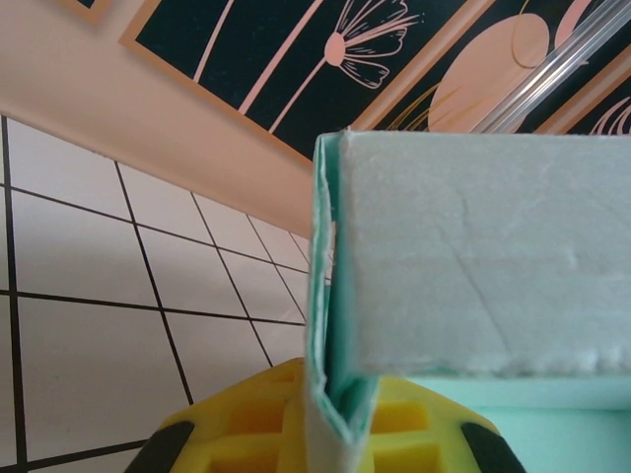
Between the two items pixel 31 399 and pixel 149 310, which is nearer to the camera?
pixel 31 399

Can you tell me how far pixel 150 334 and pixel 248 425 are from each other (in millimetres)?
235

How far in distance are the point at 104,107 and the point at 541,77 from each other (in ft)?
2.378

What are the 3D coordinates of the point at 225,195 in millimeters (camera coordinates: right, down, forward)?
(-126, -62, 559)

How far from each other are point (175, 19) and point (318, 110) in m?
0.223

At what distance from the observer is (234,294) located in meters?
0.396

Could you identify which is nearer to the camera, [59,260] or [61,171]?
[59,260]

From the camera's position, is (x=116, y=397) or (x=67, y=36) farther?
(x=67, y=36)

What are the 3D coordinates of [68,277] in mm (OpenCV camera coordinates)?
(-167, 26, 263)

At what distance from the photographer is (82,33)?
351mm

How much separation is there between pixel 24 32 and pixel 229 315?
0.991ft

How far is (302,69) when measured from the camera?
0.487 m

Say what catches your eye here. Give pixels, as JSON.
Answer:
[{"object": "paper box", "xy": [473, 267]}]

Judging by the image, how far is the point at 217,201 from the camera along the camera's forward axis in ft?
1.795

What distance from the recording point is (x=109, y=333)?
255mm

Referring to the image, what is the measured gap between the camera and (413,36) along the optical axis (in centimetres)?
53.3

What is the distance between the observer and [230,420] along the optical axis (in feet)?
0.217

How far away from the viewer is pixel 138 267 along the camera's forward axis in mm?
321
